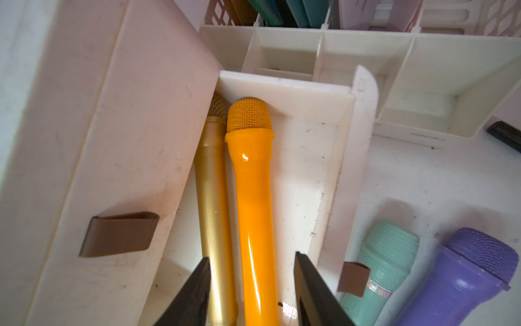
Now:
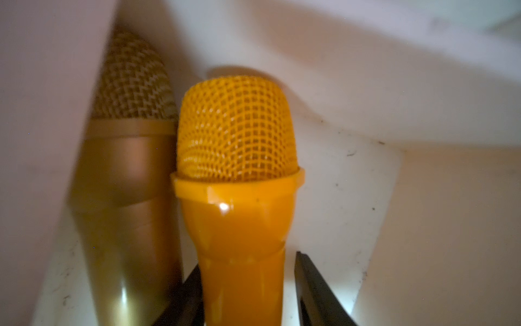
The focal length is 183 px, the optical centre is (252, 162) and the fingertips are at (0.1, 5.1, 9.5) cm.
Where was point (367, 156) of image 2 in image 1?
[317, 130]
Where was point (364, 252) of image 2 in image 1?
[320, 181]
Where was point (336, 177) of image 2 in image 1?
[301, 143]
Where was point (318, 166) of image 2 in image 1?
[291, 138]
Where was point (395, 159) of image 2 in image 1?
[332, 130]
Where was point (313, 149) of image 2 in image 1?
[288, 130]
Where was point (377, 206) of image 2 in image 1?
[325, 156]
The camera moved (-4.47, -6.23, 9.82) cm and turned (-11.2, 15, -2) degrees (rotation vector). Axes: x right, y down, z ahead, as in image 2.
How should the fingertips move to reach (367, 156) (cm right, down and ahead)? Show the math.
Match in image 1: (317, 130)
Lens distortion: small
Corrected for the turn = (317, 130) rotated by (11.2, -15, 2) degrees = (270, 96)
Shift in x = 270 - 367 = -97 px
Pixels from centre = 270 - 252 = 18 px
Depth = (focal length · move right - pixels from centre · move ahead) / shift = (183 · (-4.47) - 18 · 9.82) / (-97) = (-818.01 - 176.76) / (-97) = -994.77 / (-97) = 10.3 cm
Right of the camera = (x - centre x) · depth / focal length = (367 - 252) · 10.3 / 183 = 6.5 cm
Down from the camera = (y - centre y) · depth / focal length = (156 - 162) · 10.3 / 183 = -0.3 cm
Offset = (right, down, depth) - fingertips = (6.5, -0.3, 10.3) - (0.1, 5.1, 9.5) = (6.4, -5.4, 0.8) cm
Between the fingers? no
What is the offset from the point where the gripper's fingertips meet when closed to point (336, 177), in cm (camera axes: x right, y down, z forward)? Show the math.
Match in image 1: (301, 143)
Lens distortion: small
Corrected for the turn = (301, 143) rotated by (11.2, -15, 2) degrees = (254, 108)
Shift in x = 254 - 336 = -82 px
Pixels from centre = 254 - 252 = 2 px
Depth = (focal length · move right - pixels from centre · move ahead) / shift = (183 · (-4.47) - 2 · 9.82) / (-82) = (-818.01 - 19.64) / (-82) = -837.65 / (-82) = 10.2 cm
Right of the camera = (x - centre x) · depth / focal length = (336 - 252) · 10.2 / 183 = 4.7 cm
Down from the camera = (y - centre y) · depth / focal length = (177 - 162) · 10.2 / 183 = 0.8 cm
Offset = (right, down, depth) - fingertips = (4.7, 0.8, 10.2) - (0.1, 5.1, 9.5) = (4.6, -4.3, 0.7) cm
Between the fingers? no
